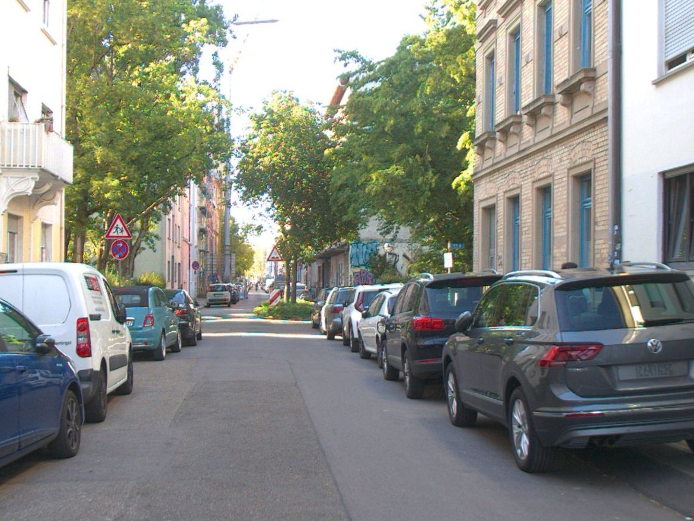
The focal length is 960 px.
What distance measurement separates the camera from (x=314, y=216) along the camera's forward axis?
44.4 metres

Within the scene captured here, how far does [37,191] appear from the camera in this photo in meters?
23.4

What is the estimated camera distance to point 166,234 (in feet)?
206

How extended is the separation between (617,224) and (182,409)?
791 centimetres

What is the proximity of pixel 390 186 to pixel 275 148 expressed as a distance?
46.7 ft

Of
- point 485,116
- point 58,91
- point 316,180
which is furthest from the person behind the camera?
point 316,180

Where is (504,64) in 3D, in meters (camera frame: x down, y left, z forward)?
(-4.52, -3.81, 23.63)

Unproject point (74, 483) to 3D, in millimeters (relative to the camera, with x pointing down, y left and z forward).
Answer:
(1699, 2176, 7503)

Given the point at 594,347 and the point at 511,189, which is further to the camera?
the point at 511,189

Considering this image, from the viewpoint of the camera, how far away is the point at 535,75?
20932 millimetres

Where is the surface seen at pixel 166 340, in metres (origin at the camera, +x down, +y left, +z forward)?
(1.61, 3.79, 19.92)

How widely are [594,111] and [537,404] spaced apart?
1034 cm

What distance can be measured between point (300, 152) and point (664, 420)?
3638 centimetres

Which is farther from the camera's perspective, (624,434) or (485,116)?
(485,116)

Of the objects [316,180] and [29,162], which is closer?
[29,162]

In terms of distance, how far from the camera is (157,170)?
118 feet

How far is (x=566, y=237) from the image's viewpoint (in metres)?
18.8

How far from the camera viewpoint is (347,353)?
22.4 meters

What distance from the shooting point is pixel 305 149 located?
141 feet

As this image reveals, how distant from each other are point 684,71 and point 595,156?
365 cm

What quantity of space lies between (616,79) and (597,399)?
950cm

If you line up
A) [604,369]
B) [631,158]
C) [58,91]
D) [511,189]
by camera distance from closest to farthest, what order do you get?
[604,369] < [631,158] < [511,189] < [58,91]

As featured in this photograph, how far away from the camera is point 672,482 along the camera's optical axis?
7049 millimetres
